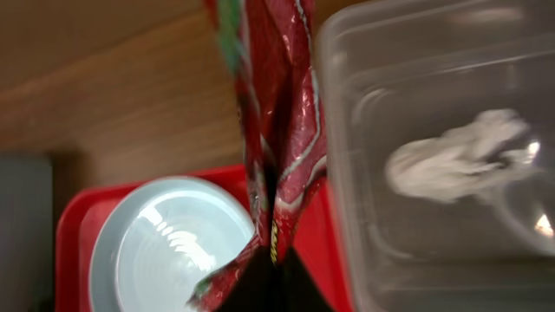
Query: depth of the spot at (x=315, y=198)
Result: 25.4cm
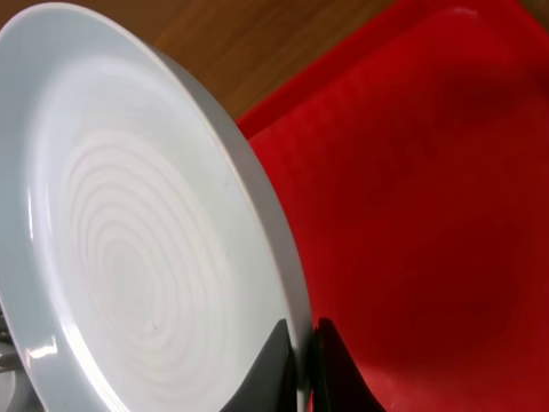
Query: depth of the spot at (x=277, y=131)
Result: 31.1cm
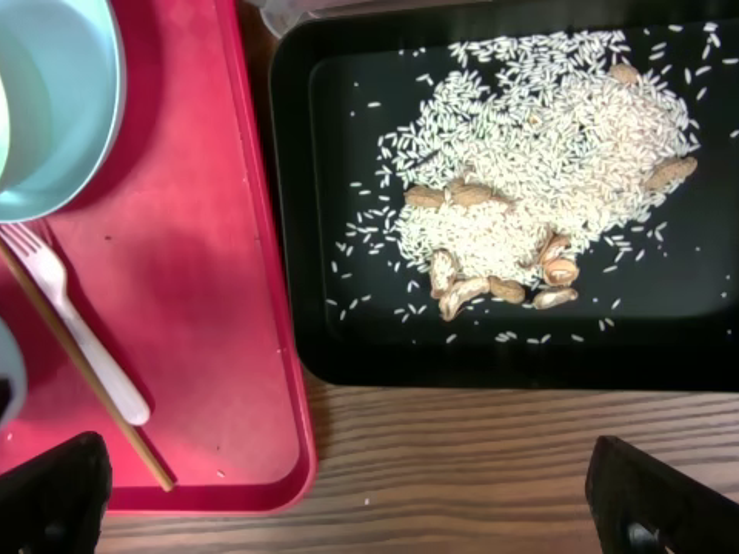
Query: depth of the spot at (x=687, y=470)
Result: 30.5cm
